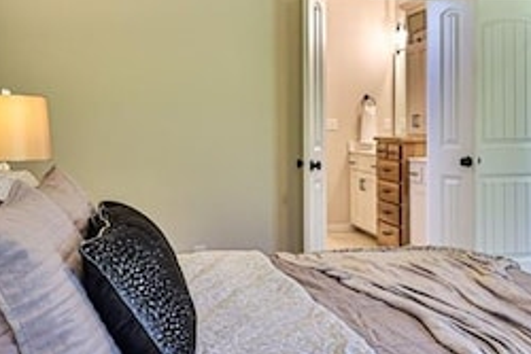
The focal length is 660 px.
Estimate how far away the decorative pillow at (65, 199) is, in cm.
196.5
